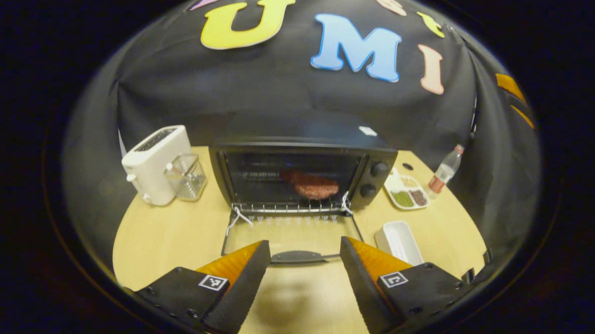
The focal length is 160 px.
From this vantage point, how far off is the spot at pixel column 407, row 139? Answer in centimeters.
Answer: The spot at pixel column 407, row 139 sits about 62.4 cm away.
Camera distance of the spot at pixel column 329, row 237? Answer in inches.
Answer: Looks like 12.0 in.
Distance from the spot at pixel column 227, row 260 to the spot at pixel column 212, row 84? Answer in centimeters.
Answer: approx 58.2 cm
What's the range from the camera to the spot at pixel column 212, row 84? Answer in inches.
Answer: Estimated at 16.9 in.
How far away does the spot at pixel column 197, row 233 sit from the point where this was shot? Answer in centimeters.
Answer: I'd say 28.6 cm.
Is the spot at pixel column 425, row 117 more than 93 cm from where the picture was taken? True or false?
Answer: False.
